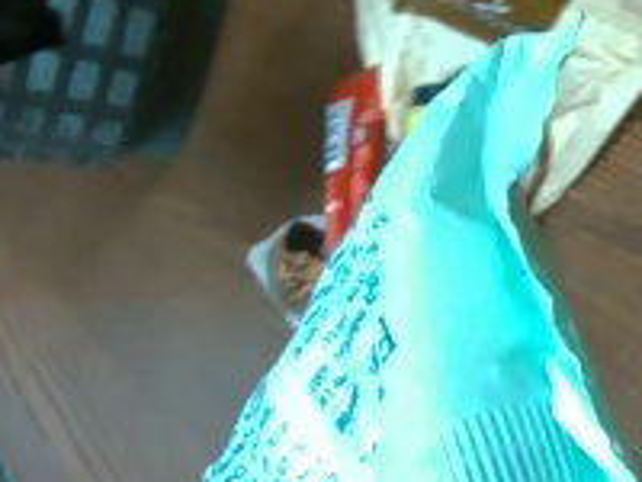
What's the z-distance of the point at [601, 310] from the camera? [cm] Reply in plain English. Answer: From the viewpoint of this photo, the point at [601, 310] is 37.0 centimeters away.
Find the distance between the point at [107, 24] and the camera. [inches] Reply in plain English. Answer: From the viewpoint of this photo, the point at [107, 24] is 23.9 inches away.
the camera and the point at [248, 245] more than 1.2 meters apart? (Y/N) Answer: N
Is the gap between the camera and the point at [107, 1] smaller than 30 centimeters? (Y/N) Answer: N
